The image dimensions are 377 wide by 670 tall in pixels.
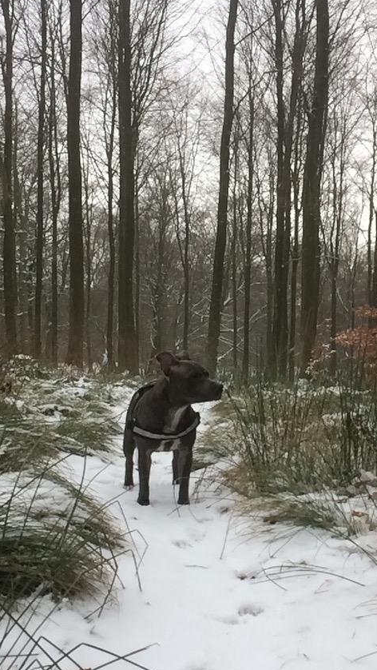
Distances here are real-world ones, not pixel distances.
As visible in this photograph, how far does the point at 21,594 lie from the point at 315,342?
9.85m

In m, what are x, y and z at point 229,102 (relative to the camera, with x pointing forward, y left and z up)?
(13.00, -1.05, 5.93)

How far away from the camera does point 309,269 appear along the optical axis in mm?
11513

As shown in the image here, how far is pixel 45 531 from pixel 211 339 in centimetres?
1084

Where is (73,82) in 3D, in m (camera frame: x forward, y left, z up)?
(12.15, 2.74, 6.02)

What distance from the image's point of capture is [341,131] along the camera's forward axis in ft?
72.4

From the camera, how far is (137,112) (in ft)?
54.8

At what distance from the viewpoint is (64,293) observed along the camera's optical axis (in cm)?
3018

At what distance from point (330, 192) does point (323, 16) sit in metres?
14.7

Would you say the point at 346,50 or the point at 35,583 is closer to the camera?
the point at 35,583

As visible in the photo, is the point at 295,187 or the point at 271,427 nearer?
the point at 271,427

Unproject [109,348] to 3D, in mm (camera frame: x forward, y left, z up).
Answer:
(21804, 3410, -565)

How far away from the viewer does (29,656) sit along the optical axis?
154 cm

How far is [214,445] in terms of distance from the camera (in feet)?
16.2

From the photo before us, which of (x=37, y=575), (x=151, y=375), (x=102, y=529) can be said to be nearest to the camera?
(x=37, y=575)

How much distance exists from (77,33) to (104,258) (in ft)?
82.1

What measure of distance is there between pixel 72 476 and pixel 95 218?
28.5m

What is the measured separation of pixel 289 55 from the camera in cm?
1407

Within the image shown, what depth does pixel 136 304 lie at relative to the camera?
2585cm

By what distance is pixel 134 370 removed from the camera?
12923 mm

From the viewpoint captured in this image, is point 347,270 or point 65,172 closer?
point 65,172

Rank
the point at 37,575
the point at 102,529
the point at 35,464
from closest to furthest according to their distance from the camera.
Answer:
1. the point at 37,575
2. the point at 102,529
3. the point at 35,464

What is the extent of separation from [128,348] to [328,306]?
31.8 meters
